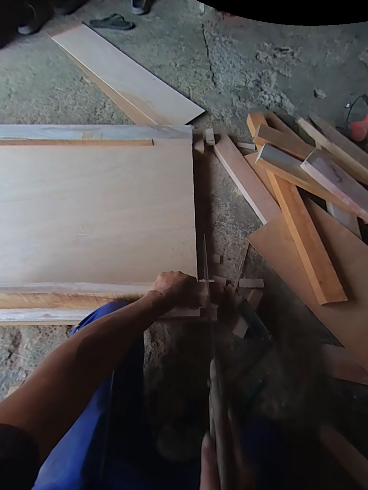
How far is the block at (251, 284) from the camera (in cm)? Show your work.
Edges: (238, 283), (264, 283)
Real span ≈ 8.2 cm
Span in pixels = 264 − 238 = 26 px
Focal length ≈ 220 px
Distance from the camera = focal length × real span ÷ span in pixels = 220 × 8.2 ÷ 26 = 69.4 cm
